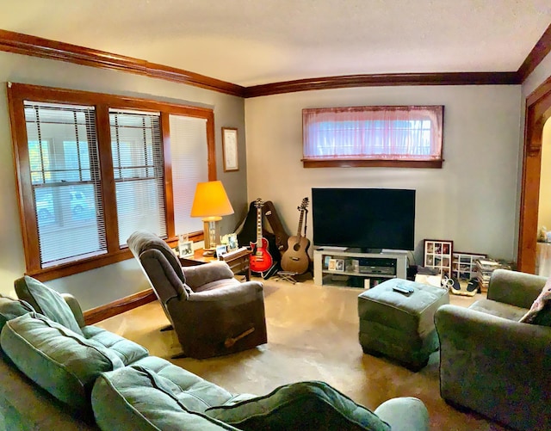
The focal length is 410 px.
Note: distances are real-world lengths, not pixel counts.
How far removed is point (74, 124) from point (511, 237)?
184 inches

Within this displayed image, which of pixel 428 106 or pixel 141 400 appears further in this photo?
pixel 428 106

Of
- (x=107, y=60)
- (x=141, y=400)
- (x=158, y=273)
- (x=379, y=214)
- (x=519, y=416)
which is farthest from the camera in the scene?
(x=379, y=214)

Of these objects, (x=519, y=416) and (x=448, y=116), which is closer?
(x=519, y=416)

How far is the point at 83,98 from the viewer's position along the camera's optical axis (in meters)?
3.59

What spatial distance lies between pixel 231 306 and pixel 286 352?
1.96ft

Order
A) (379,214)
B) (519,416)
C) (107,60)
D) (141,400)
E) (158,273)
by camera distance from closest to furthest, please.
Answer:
1. (141,400)
2. (519,416)
3. (158,273)
4. (107,60)
5. (379,214)

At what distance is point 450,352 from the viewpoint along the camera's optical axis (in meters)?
2.43

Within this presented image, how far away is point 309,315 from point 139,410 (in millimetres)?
3036

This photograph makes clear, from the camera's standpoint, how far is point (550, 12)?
102 inches

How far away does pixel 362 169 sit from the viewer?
5082mm

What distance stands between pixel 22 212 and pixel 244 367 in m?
2.08

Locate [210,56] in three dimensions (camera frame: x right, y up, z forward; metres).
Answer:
(-0.59, 1.46, 3.77)

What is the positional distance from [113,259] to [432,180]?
3614mm

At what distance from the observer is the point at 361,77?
4.86m

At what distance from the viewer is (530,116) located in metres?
4.10

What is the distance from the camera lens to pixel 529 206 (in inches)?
167

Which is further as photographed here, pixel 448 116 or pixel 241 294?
pixel 448 116

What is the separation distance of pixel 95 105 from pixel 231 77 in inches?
66.5

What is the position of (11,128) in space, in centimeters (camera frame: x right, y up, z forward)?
(-199, 66, 312)

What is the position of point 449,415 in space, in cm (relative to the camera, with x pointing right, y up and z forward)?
(103, -118, 243)

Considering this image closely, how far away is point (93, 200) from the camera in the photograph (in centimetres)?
378

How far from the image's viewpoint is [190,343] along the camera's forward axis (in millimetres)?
3078
